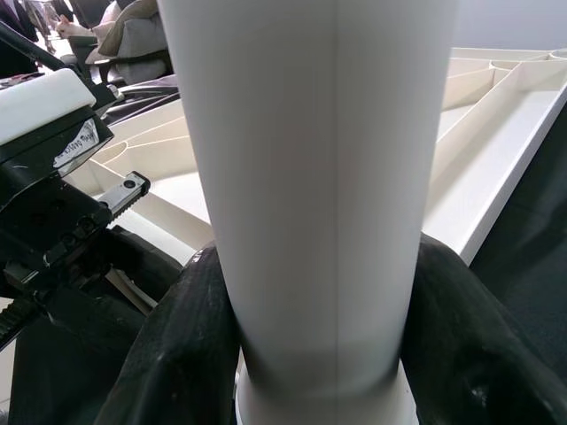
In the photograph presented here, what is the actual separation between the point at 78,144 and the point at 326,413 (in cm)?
11.8

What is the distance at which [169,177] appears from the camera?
312 millimetres

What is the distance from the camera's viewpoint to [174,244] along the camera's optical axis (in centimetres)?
22.9

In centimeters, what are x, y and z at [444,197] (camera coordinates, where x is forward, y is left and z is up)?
(23.7, -10.7, 0.8)

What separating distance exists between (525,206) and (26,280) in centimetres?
26.3

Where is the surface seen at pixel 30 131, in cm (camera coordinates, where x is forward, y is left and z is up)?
(11.4, 8.2, 2.5)

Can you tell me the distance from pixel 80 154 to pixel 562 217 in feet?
0.834

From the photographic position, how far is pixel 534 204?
0.722ft

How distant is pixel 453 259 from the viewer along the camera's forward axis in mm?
66

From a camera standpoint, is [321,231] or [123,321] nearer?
[321,231]

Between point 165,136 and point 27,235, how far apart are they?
0.673 ft

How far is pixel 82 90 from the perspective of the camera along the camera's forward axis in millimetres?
127

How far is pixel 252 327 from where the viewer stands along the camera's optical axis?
0.210 feet

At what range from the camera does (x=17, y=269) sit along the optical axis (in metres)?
0.139

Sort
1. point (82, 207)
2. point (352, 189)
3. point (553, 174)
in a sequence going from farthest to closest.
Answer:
point (553, 174)
point (82, 207)
point (352, 189)

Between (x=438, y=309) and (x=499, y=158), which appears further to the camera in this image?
(x=499, y=158)

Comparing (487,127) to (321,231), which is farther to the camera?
(487,127)

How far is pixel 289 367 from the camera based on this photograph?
0.214 ft

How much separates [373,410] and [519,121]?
0.315m

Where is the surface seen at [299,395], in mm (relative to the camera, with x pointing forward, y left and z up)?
(68, -3, -36)

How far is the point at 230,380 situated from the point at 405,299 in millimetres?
35

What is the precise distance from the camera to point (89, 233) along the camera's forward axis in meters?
0.151

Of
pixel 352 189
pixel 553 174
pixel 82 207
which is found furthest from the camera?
pixel 553 174
